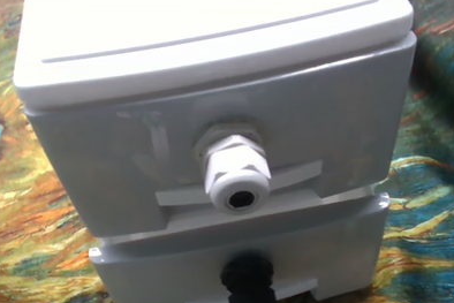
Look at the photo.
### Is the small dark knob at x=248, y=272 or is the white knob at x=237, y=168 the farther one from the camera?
The small dark knob, by depth.

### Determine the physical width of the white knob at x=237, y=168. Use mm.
My estimate is 27 mm.

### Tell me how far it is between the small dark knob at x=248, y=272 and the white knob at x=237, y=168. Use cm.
About 9.3 cm.

